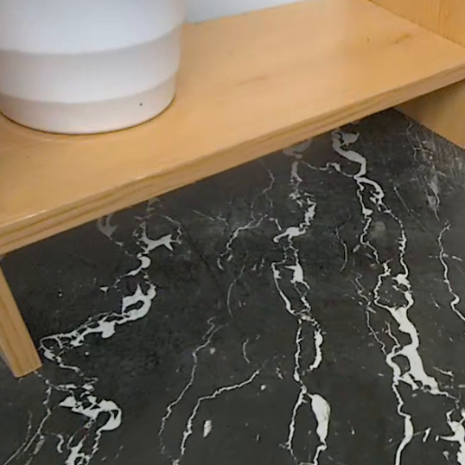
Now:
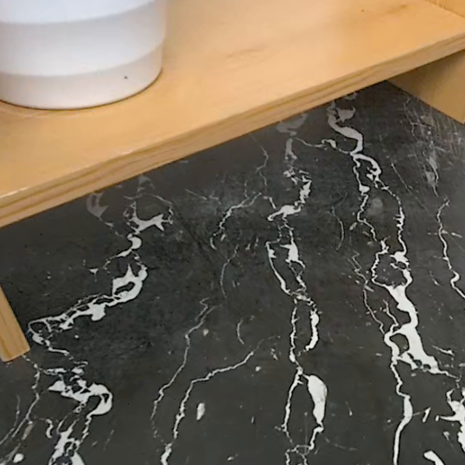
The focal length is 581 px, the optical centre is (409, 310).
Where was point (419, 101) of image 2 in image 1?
[421, 126]
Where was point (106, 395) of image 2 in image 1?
[116, 411]
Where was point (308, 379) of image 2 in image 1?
[312, 398]
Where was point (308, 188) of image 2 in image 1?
[313, 211]
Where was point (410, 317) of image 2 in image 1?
[411, 338]
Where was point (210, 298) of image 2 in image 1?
[217, 317]
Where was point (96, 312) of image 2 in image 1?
[106, 329]
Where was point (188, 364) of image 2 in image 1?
[196, 382]
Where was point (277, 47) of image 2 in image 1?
[285, 75]
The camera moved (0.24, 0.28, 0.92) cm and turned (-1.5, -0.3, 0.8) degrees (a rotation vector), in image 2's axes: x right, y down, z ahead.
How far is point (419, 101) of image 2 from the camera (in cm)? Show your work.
Match in image 1: (421, 126)
Lens distortion: small, but non-square pixels can throw off triangulation
Depth by eye ≈ 49.2 cm
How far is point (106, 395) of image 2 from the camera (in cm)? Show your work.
Match in image 1: (116, 411)
Lens distortion: small, but non-square pixels can throw off triangulation
Depth by eye ≈ 26.8 cm
